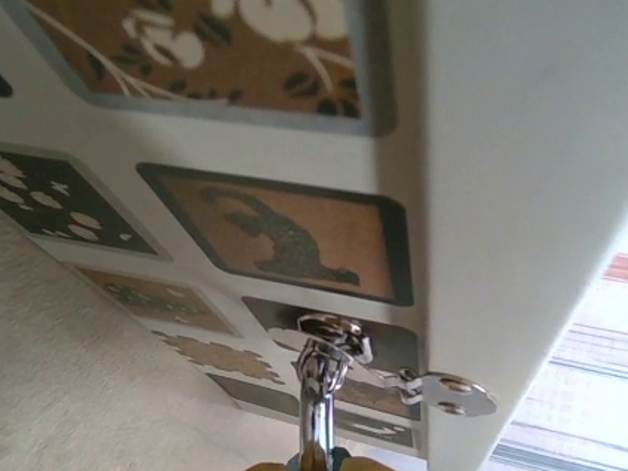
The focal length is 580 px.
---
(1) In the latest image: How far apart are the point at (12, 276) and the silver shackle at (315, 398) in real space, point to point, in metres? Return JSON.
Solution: {"estimate_m": 0.055}
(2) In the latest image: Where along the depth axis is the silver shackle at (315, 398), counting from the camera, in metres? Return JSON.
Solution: {"estimate_m": 0.094}
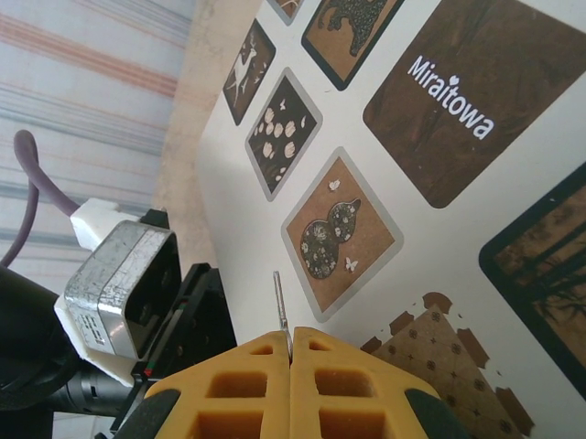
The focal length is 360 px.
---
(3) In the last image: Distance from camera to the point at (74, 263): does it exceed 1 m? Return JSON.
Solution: {"estimate": false}
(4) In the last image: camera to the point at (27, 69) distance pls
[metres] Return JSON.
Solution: {"estimate_m": 0.523}
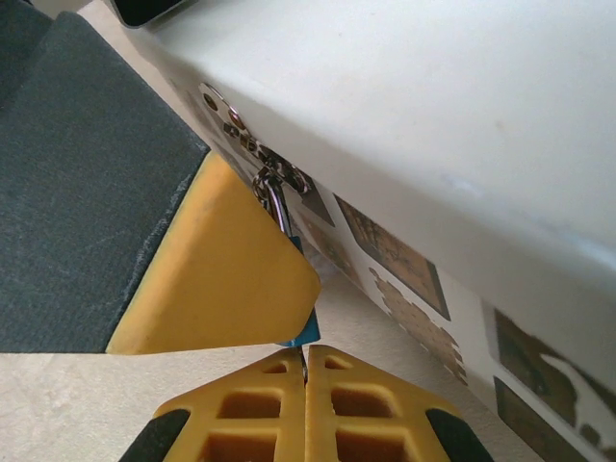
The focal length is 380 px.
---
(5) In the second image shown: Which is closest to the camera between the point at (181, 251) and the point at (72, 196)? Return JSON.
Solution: {"estimate": "point at (181, 251)"}
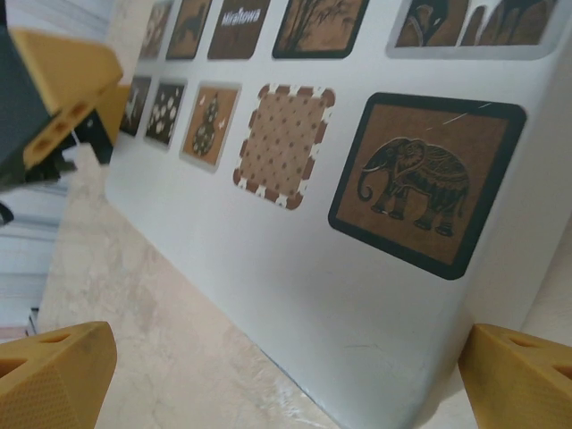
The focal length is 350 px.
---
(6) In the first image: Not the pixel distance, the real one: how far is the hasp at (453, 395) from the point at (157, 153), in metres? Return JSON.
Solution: {"estimate_m": 0.067}
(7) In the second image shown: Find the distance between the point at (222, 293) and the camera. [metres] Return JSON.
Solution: {"estimate_m": 0.207}
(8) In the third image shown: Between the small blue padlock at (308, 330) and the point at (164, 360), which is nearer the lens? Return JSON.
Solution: {"estimate": "small blue padlock at (308, 330)"}
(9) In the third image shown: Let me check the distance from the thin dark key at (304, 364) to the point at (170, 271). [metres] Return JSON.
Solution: {"estimate_m": 0.037}
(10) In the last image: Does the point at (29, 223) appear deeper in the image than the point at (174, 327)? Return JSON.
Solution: {"estimate": true}
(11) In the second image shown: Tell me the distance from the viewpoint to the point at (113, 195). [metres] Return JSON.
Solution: {"estimate_m": 0.628}
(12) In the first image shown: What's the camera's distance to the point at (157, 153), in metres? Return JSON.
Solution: {"estimate_m": 0.061}
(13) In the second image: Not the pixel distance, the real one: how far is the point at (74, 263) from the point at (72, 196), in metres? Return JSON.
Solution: {"estimate_m": 0.119}
